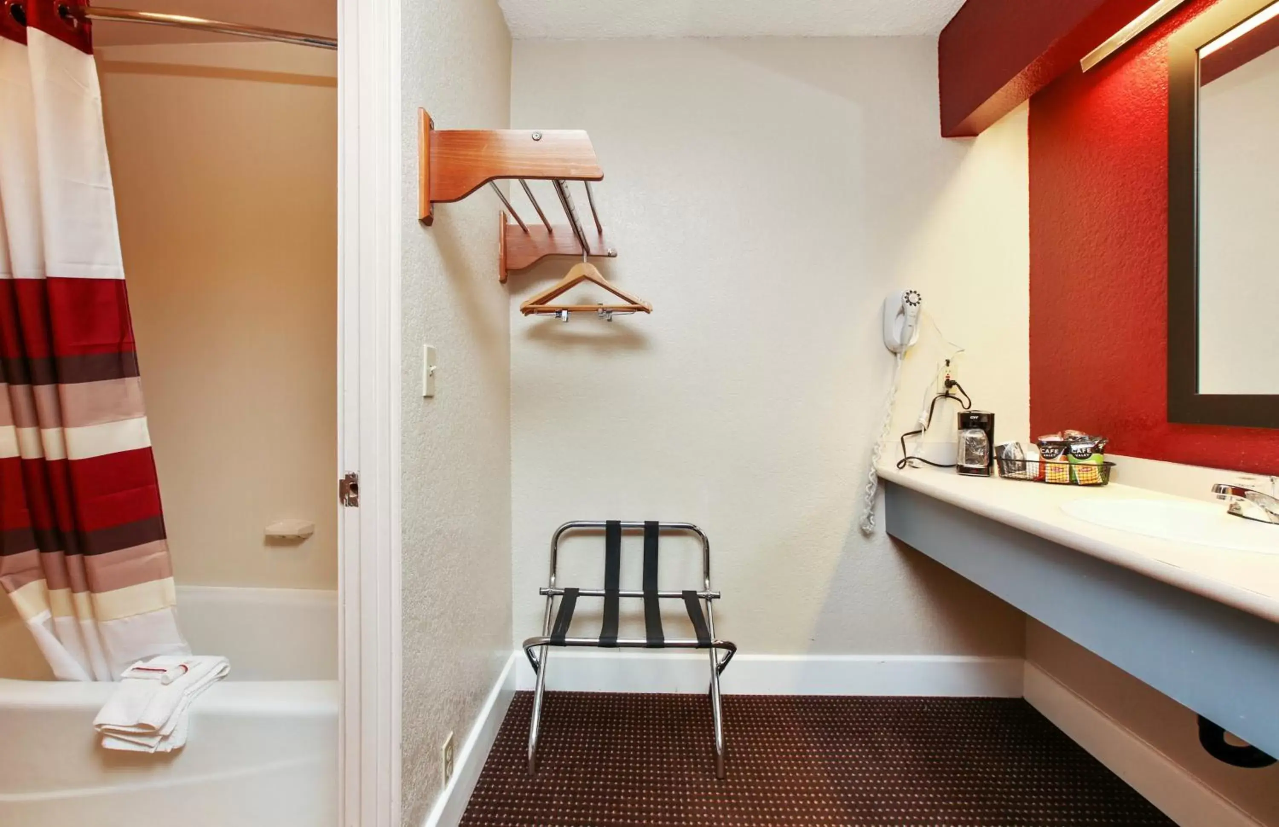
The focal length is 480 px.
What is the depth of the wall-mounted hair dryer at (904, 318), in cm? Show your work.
Endpoints: (905, 290), (897, 354)
Real size ~ 22.4 cm
Size in pixels = sqrt((905 - 897)**2 + (354 - 290)**2) = 64 px
Depth = focal length * real size / size in pixels = 480 * 22.4 / 64 = 168.0 cm
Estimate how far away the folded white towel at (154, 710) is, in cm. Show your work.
Endpoints: (103, 746), (228, 660)
Real size ~ 31.2 cm
Size in pixels = sqrt((228 - 103)**2 + (746 - 660)**2) = 152 px
Depth = focal length * real size / size in pixels = 480 * 31.2 / 152 = 98.5 cm
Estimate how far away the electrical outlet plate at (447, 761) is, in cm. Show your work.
Endpoints: (449, 732), (447, 784)
Real size ~ 13.1 cm
Size in pixels = sqrt((449 - 447)**2 + (784 - 732)**2) = 52 px
Depth = focal length * real size / size in pixels = 480 * 13.1 / 52 = 120.9 cm
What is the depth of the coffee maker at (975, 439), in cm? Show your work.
Endpoints: (976, 410), (974, 475)
Real size ~ 21.3 cm
Size in pixels = sqrt((976 - 974)**2 + (475 - 410)**2) = 65 px
Depth = focal length * real size / size in pixels = 480 * 21.3 / 65 = 157.3 cm
